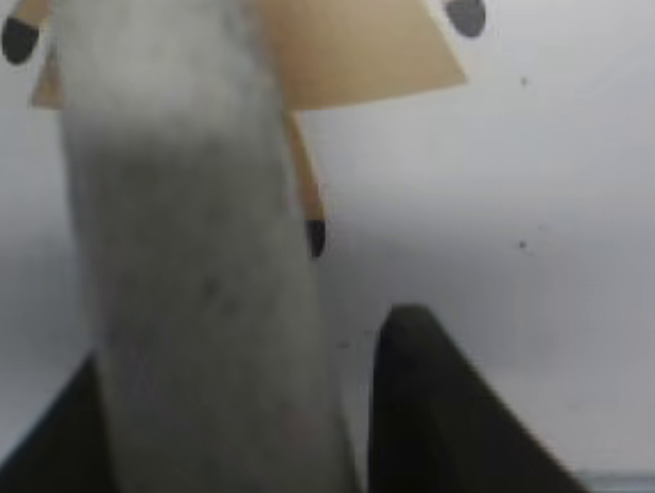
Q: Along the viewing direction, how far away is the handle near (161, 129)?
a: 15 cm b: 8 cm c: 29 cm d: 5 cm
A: b
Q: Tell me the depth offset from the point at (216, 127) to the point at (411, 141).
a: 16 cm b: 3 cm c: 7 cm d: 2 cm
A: c
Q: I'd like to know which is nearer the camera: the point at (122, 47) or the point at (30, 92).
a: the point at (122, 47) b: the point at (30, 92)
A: a
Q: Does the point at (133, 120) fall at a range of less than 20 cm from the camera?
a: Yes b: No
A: a
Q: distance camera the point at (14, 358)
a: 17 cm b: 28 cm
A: a
